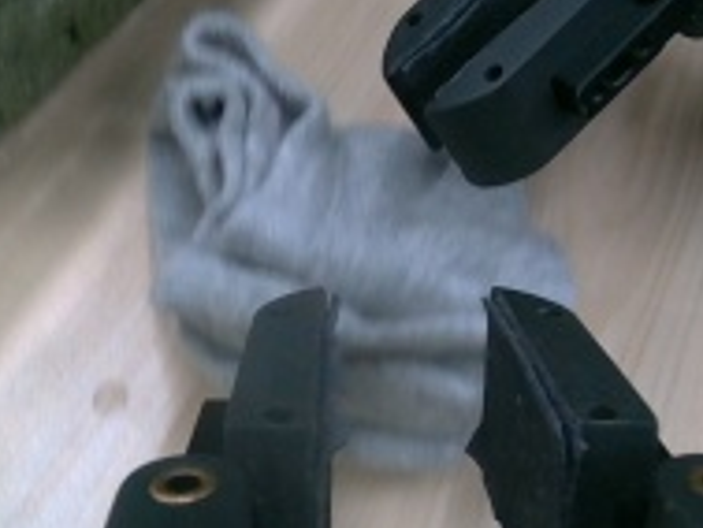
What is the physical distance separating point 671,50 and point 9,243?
0.20 m

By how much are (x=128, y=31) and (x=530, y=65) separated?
0.11m

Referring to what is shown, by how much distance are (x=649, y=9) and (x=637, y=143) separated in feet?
0.32

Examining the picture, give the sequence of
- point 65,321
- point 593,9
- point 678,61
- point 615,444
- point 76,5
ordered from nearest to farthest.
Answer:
point 615,444 → point 593,9 → point 65,321 → point 76,5 → point 678,61

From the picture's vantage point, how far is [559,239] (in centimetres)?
19.4

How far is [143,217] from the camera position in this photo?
0.17 metres

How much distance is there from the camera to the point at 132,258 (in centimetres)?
16.2

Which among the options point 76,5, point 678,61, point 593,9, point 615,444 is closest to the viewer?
point 615,444

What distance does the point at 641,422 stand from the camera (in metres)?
0.06

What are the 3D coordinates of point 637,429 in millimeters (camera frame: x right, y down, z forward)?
(23, 13, 64)

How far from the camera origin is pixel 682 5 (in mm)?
131

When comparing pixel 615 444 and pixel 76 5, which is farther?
pixel 76 5

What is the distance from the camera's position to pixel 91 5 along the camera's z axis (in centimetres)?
18.1

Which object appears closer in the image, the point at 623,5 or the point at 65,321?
the point at 623,5

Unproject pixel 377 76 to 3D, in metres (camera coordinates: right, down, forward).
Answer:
(0.006, -0.048, 0.211)

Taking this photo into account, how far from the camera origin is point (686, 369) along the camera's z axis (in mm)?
180

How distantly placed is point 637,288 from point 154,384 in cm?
11.4

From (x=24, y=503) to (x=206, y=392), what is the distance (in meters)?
0.04

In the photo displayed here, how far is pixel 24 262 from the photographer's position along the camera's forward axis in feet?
0.51

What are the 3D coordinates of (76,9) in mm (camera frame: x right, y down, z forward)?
(-60, -55, 176)

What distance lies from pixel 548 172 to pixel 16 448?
0.14 metres

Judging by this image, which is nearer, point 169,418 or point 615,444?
point 615,444

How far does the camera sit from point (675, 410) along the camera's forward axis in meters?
0.17
